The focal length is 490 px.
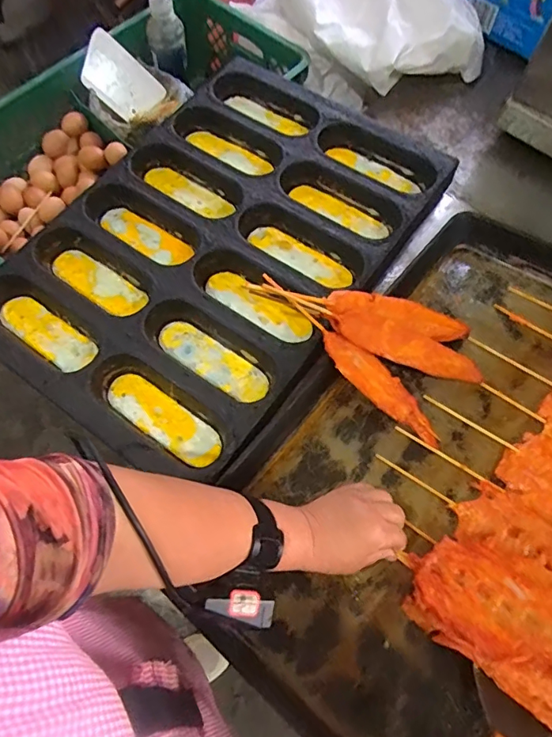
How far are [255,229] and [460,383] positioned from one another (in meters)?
0.35

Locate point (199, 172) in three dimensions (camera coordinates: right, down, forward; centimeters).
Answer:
(-11.6, -29.4, 74.9)

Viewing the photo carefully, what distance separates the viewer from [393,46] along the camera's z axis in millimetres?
821

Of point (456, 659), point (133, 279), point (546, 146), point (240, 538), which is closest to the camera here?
point (240, 538)

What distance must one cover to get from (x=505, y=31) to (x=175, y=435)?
89.5 cm

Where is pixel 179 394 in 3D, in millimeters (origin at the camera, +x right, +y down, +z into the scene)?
(-117, 32, 588)

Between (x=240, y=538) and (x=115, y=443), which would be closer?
(x=240, y=538)

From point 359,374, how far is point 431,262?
0.25 m

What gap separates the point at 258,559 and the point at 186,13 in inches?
39.83

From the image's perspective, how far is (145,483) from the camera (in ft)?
1.22

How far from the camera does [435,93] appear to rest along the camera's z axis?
0.88 meters

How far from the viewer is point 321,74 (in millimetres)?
944

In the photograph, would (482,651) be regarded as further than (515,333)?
No

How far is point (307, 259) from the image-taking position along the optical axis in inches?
26.99

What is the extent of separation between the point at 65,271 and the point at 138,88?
50.1 cm

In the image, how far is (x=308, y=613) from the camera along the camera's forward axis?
0.49 meters

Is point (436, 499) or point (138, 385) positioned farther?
point (138, 385)

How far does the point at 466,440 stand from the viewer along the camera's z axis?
567 mm

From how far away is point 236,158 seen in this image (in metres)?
0.78

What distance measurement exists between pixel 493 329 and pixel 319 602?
0.40 meters

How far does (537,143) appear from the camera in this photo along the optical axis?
796 millimetres

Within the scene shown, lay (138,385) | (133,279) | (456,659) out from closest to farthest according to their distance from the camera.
(456,659)
(138,385)
(133,279)

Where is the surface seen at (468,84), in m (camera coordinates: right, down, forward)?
(0.339, -0.500, 0.894)
